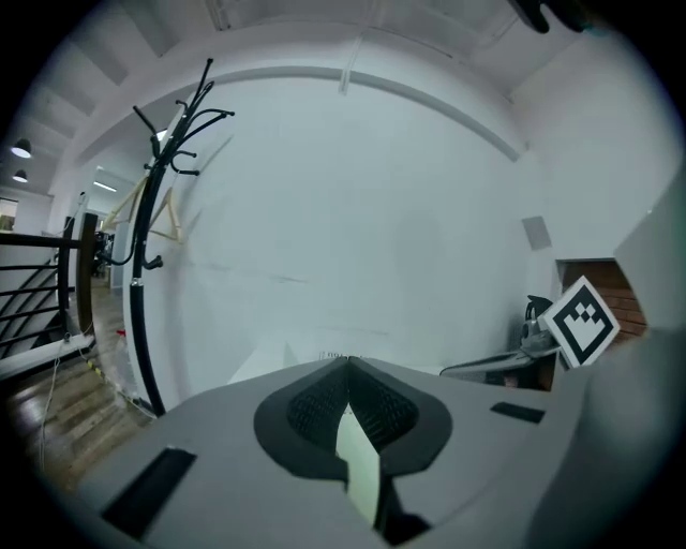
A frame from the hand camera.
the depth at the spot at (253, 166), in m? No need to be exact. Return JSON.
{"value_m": 0.53}

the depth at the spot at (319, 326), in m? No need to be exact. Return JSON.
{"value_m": 0.57}

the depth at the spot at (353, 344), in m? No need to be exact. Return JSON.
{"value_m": 0.59}

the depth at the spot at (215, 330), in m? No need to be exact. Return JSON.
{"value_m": 0.52}

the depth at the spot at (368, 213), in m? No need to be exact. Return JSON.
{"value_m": 0.59}

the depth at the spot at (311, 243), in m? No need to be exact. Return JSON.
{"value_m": 0.57}

